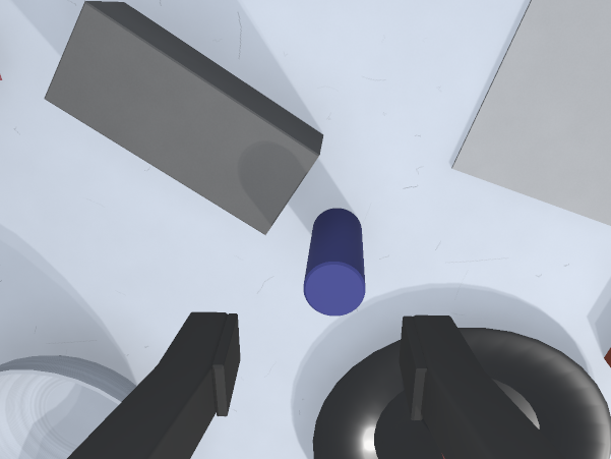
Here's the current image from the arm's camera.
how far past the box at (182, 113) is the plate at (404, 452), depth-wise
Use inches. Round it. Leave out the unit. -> 5
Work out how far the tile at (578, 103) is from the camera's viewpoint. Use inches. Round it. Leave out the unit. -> 11
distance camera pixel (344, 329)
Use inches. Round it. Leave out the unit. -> 14
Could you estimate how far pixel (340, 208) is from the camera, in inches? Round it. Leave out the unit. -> 13
